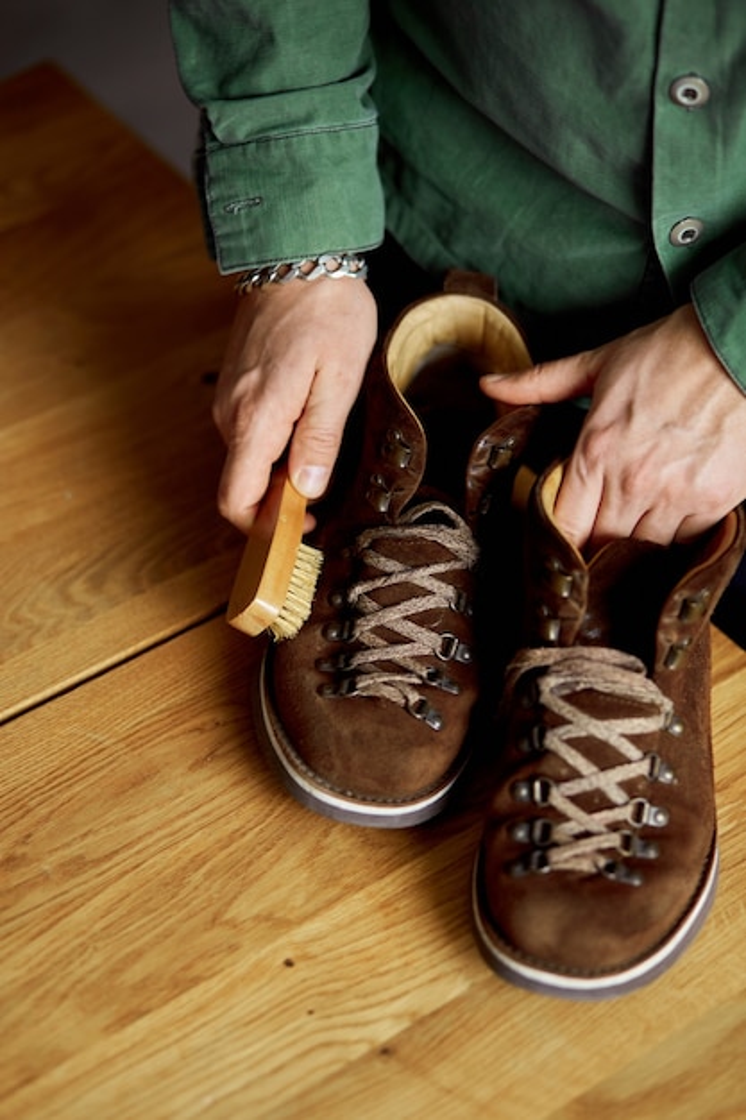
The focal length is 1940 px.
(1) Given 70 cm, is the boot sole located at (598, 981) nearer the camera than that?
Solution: No.
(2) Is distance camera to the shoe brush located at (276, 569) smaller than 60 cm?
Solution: No.
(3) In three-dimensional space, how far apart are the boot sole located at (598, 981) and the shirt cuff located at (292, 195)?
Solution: I get 46.3 cm.
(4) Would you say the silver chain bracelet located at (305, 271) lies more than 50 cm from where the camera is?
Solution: Yes.
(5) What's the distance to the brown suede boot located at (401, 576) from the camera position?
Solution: 104.0 cm.
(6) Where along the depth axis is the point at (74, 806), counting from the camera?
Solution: That's 105.7 cm.
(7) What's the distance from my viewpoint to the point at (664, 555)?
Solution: It's roughly 102.7 cm from the lens.
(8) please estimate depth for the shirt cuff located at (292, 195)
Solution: 109.1 cm.
